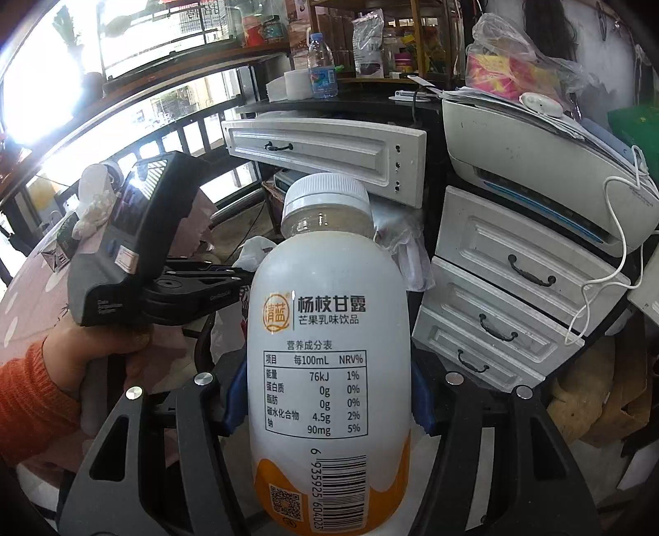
closer to camera (the surface at (273, 464) vs the surface at (480, 141)) ... the surface at (273, 464)
measured depth of the surface at (446, 177) ... 42.6 cm
depth at the surface at (234, 88) ... 120.9 cm
line length the surface at (446, 177) to the surface at (480, 141) ... 13.0 cm
sensor-to-surface at (233, 365) distance ... 9.0 cm
the surface at (341, 428) depth (from camera) ... 6.7 cm
